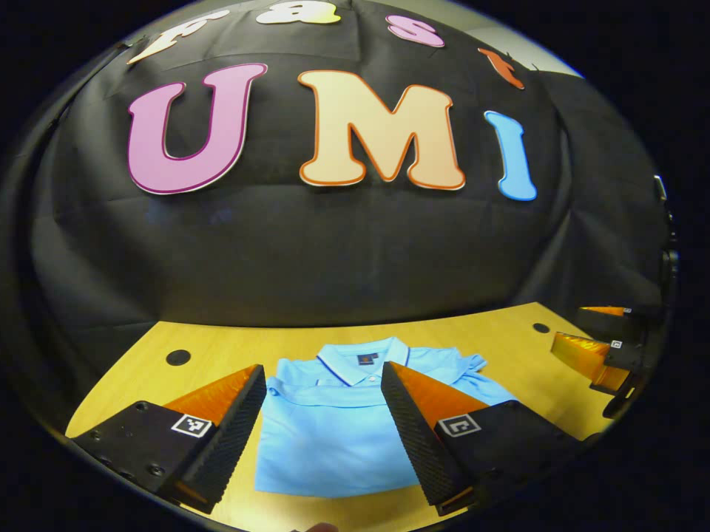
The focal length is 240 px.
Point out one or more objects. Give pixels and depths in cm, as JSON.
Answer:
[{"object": "shirt", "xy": [326, 436], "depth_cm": 21.4}, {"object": "wooden table", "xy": [208, 355], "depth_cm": 34.9}]

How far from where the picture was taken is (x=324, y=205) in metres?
0.39

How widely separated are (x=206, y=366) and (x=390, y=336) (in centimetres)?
36.2

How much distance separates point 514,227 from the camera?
19.19 inches

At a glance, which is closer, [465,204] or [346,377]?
[346,377]

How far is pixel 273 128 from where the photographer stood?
1.065 ft

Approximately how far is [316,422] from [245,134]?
0.51m

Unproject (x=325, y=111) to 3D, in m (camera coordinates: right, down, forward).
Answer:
(-0.040, -0.310, 0.333)

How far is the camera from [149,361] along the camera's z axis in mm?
283

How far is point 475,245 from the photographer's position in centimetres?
48.5

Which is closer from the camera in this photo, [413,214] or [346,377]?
[346,377]

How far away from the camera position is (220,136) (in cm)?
30.2

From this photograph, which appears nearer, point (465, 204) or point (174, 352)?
point (174, 352)

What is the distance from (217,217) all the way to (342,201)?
222 mm

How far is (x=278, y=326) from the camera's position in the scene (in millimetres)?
463

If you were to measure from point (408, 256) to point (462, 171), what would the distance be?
23.7 centimetres

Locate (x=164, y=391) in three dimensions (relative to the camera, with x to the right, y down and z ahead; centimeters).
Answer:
(-29.2, 22.7, 23.0)

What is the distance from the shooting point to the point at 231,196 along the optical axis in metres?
0.35
